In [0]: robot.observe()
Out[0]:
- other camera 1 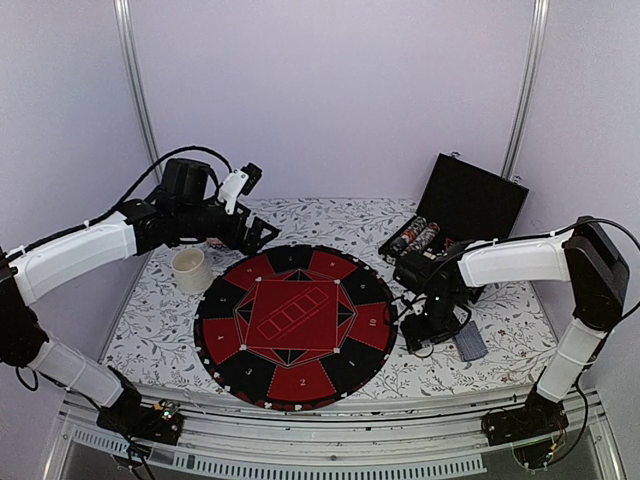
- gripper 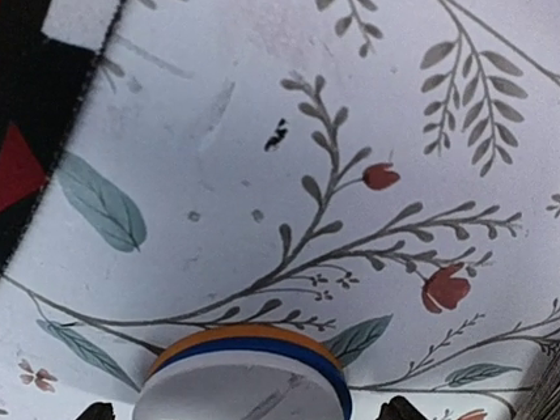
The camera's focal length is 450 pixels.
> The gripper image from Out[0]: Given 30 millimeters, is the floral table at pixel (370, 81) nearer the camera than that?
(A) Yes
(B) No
B
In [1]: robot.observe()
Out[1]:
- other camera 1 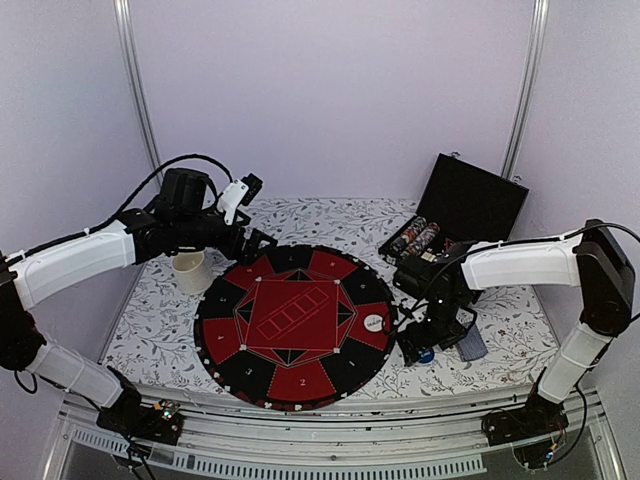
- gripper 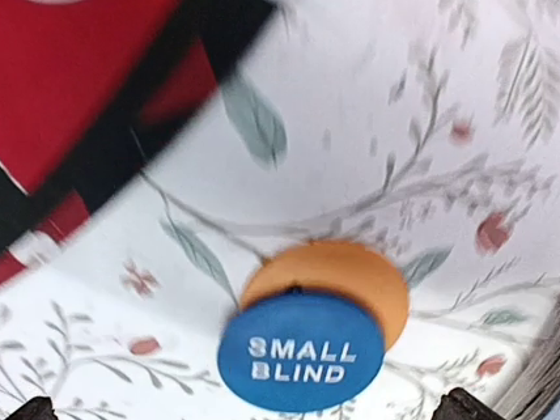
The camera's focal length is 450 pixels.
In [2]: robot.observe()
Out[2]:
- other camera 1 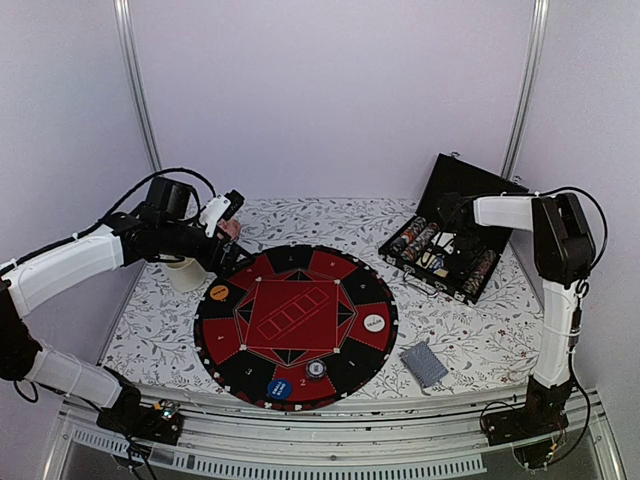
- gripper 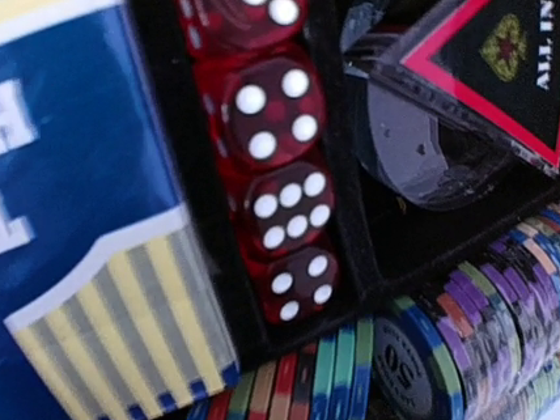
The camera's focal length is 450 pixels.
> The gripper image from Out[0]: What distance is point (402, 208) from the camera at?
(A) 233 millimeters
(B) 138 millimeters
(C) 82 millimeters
C
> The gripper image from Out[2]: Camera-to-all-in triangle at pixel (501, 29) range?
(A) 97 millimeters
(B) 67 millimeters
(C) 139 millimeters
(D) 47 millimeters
B
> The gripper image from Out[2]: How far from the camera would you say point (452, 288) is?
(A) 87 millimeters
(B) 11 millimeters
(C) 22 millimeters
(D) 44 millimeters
A
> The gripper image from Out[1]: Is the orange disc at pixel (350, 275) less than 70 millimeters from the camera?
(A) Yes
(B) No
B
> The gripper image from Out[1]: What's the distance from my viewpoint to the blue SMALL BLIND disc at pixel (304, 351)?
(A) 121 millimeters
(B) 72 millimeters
A
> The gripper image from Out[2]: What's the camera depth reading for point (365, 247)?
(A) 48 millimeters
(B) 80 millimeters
B
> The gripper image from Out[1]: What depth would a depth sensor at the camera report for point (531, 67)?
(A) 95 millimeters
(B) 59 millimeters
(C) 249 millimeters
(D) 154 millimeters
A
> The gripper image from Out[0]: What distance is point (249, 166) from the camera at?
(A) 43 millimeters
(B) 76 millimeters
B
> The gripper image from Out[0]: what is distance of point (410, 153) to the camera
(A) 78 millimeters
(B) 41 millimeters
A
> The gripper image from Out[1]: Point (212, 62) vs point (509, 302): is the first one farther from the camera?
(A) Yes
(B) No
B
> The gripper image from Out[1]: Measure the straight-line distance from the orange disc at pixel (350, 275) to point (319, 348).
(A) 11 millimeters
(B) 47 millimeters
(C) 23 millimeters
C
